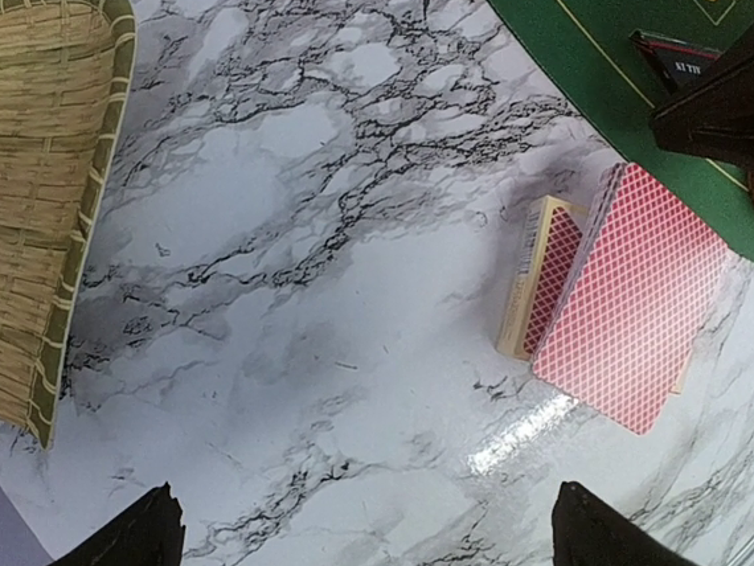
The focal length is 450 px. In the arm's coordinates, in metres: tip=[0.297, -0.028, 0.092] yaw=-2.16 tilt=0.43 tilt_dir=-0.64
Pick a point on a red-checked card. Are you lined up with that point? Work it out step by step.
Red-checked card: at (615, 345)
Spot straight below the gripper: (360, 414)
Offset right in the image ≈ 0.093 m
Offset up in the image ≈ 0.030 m
Image right, in the arm's axes = (cos(yaw), sin(yaw)) = (cos(-2.16), sin(-2.16)) = (-0.556, -0.831)
Image up, in the arm's axes = (-sin(yaw), cos(yaw)) = (0.831, -0.556)
Move = offset right × image right + offset up × image up = 0.093 × (-0.556, -0.831) + 0.030 × (0.831, -0.556) = (-0.027, -0.094) m
Target = tip + move = (0.297, -0.028) + (-0.027, -0.094) = (0.270, -0.122) m
Distance to move = √((-0.027)² + (-0.094)²) = 0.098 m
Lined up (within 0.02 m)? 0.098 ≥ 0.02, so no
